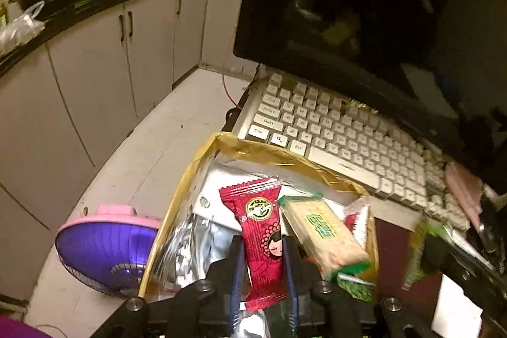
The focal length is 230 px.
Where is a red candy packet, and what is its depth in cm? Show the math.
Position in the image: (252, 200)
Endpoints: (248, 181), (277, 302)
Size in the image = sqrt((277 - 248)^2 + (302 - 181)^2) = 124 px
Physical size: about 6.6 cm
Distance = focal length * physical size / size in the image = 230 * 6.6 / 124 = 12.2 cm
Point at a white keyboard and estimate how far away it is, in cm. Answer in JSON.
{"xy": [339, 133], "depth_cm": 28.6}
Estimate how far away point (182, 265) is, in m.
0.14
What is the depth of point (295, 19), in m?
0.23
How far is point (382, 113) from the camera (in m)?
0.32
